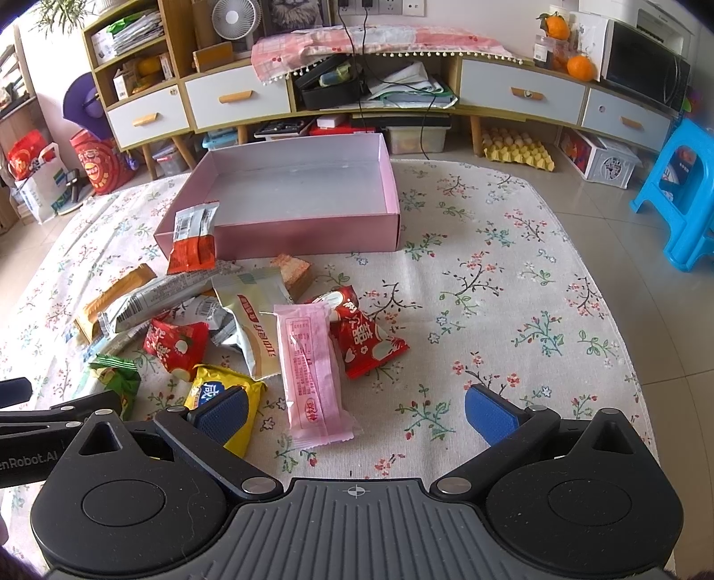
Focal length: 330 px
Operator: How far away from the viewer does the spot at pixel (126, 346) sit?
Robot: About 10.1 in.
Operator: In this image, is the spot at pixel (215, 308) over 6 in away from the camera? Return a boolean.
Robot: True
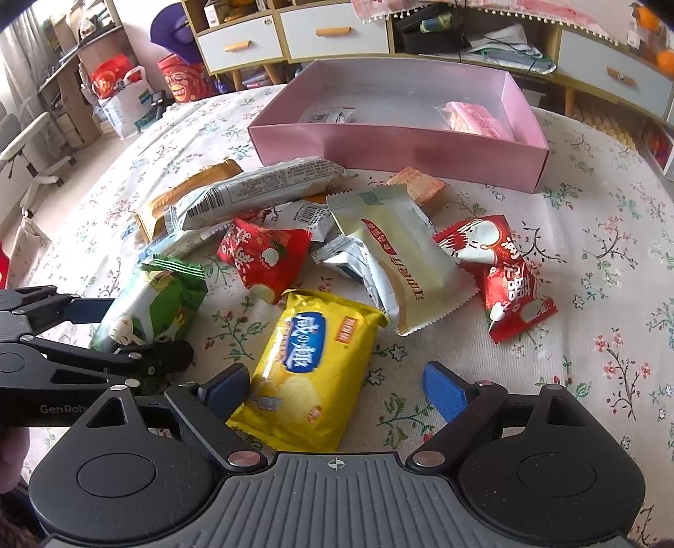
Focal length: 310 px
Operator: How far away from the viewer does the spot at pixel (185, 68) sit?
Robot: About 40.7 in.
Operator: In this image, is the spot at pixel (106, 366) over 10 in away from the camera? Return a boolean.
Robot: False
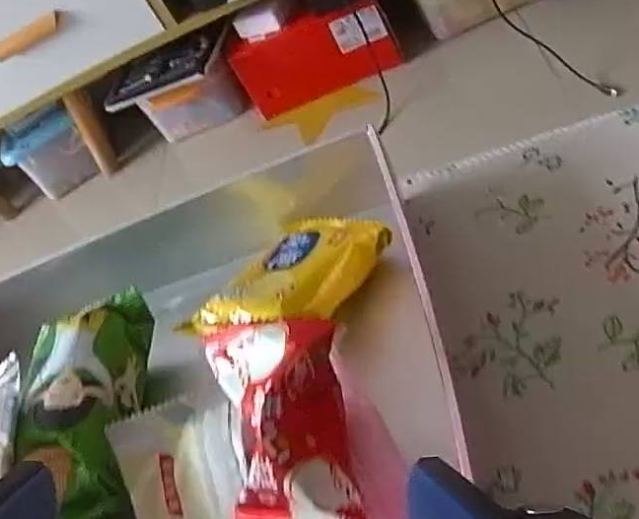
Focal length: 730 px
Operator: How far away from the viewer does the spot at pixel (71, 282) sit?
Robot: About 14.1 in.
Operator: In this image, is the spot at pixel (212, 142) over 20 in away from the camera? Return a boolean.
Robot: True
